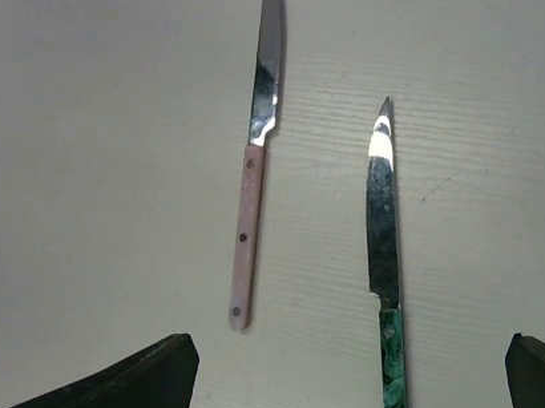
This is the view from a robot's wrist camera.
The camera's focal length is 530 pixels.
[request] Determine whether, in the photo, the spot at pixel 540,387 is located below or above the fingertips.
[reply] below
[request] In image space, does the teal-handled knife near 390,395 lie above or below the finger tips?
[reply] below
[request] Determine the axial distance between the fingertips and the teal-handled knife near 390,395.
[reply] 5.5cm
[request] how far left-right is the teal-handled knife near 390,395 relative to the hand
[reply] right: 2.3cm
